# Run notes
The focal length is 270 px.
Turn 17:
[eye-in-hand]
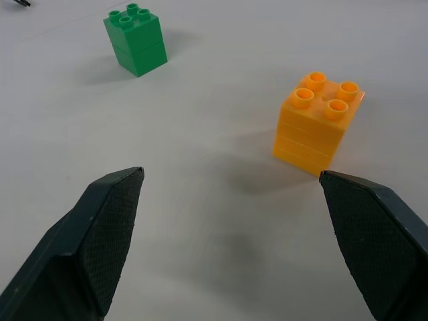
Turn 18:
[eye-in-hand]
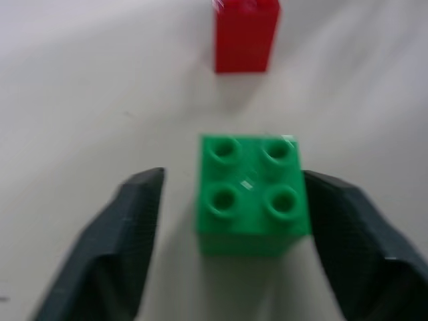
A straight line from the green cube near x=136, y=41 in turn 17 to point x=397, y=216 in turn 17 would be 21.6 cm long.
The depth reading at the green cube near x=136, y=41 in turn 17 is 21.3 cm.
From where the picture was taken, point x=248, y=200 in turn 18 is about 8.0 cm away.
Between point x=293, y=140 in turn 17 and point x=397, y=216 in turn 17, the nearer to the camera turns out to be point x=397, y=216 in turn 17.
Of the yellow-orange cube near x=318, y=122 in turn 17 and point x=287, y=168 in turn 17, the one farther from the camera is point x=287, y=168 in turn 17.
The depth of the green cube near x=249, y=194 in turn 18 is 8.0 cm.
